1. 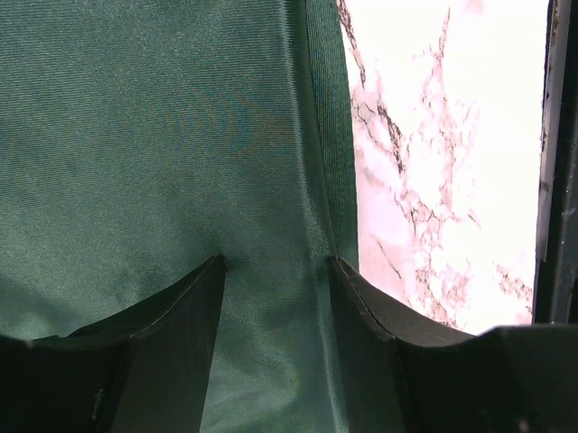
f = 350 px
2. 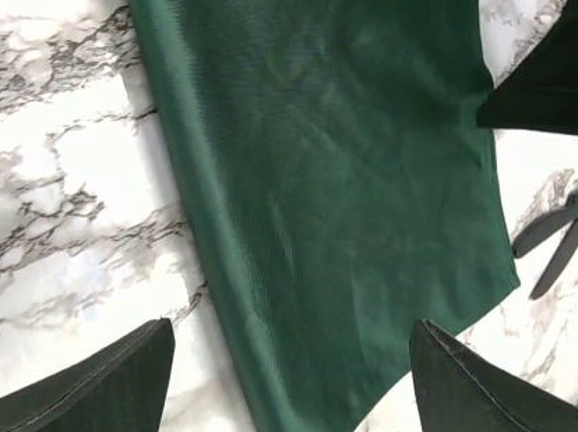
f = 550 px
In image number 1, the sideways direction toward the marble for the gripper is right.
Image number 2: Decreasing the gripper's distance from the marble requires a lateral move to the left.
